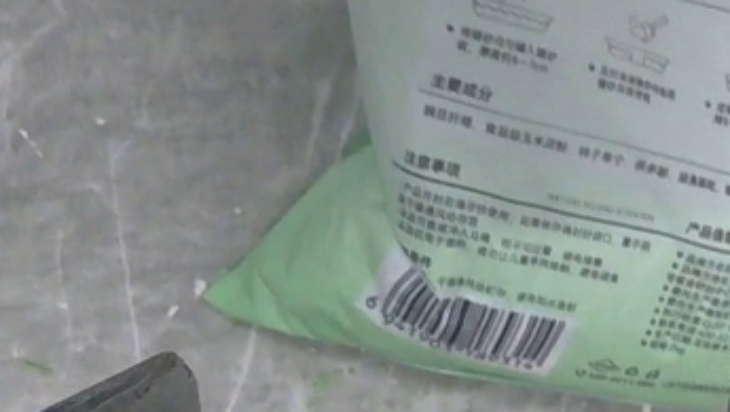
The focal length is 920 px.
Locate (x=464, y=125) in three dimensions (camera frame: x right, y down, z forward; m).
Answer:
(0.031, -0.024, 0.274)

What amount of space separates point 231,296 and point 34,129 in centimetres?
9.3

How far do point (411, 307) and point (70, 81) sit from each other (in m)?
0.158

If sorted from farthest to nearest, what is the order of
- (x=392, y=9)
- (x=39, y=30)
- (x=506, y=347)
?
(x=39, y=30), (x=506, y=347), (x=392, y=9)

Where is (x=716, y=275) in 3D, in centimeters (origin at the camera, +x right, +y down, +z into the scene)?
(11.7, 2.3, 29.1)

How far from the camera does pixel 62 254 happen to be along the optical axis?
358 mm

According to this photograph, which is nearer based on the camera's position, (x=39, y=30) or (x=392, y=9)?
(x=392, y=9)

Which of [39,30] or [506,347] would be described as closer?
[506,347]

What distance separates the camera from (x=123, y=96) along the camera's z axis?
1.187ft

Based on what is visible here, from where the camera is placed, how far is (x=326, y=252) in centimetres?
31.8

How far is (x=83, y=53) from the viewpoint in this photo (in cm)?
36.0

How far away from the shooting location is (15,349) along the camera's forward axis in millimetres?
355

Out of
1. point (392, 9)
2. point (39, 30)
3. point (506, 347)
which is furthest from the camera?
point (39, 30)

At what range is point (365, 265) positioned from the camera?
11.95 inches

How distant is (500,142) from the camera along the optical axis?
275 millimetres

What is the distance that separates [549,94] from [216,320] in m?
0.166

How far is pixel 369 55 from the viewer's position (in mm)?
285

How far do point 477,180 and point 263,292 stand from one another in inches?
4.26

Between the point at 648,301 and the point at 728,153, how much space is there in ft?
0.181

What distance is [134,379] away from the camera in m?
0.129

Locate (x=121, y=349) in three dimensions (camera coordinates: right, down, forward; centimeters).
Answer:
(-9.1, 5.5, 36.0)

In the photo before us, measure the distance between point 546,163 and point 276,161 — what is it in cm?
12.9

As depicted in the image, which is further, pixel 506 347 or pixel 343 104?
pixel 343 104
